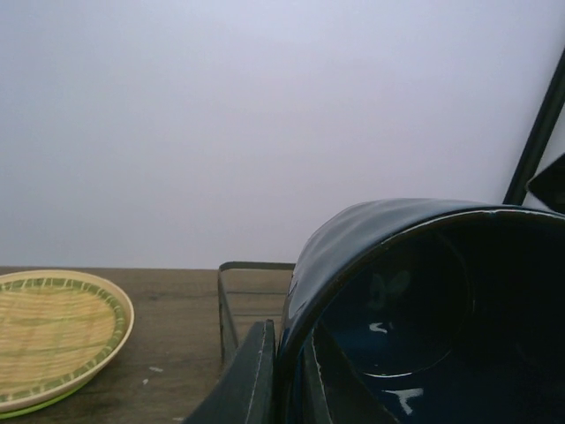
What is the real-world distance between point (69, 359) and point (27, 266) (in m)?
0.271

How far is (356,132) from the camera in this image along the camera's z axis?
617mm

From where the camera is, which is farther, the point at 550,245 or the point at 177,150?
the point at 177,150

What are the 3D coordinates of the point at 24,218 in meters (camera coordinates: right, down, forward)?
(-0.383, 0.005, 0.500)

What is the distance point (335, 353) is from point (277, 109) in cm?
52.7

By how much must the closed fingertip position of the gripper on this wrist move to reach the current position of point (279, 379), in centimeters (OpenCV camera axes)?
(-0.2, 0.3, -1.6)

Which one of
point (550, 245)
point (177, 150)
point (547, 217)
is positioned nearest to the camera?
point (547, 217)

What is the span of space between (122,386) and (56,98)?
1.235 ft

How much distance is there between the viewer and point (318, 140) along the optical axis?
0.601 metres

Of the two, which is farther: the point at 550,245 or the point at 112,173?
the point at 112,173

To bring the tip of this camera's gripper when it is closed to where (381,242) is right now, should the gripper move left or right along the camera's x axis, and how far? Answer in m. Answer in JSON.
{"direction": "right", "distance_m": 0.021}

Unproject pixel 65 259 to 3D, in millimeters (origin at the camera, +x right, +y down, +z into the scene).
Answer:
(-347, 70, 540)

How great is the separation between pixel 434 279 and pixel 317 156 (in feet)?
1.586

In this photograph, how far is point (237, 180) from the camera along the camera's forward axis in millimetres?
581

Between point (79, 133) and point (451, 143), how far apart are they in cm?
66.0

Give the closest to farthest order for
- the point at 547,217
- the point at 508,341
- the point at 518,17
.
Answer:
the point at 547,217 < the point at 508,341 < the point at 518,17

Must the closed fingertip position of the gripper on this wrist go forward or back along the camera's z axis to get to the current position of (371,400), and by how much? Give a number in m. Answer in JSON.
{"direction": "back", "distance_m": 0.040}

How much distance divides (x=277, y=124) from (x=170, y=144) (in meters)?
0.172

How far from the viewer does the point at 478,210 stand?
0.249ft

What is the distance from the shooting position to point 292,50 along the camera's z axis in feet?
1.748

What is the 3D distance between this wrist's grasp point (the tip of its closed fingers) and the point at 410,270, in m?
0.073

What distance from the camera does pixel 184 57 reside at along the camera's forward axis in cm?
49.0

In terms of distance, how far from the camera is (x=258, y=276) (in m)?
0.635

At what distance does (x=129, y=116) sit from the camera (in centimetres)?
49.5

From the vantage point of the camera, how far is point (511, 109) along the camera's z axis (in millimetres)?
710

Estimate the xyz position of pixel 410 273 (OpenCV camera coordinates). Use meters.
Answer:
(0.052, 0.024, 0.145)

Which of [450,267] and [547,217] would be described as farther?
[450,267]
